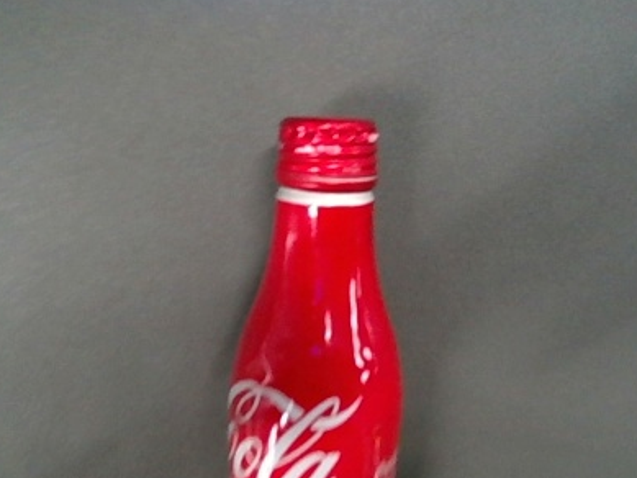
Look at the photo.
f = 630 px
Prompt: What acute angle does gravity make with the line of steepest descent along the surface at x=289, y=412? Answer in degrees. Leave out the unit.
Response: 69

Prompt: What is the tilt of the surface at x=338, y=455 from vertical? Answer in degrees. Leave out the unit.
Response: 79

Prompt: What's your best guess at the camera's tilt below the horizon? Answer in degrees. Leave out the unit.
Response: 78

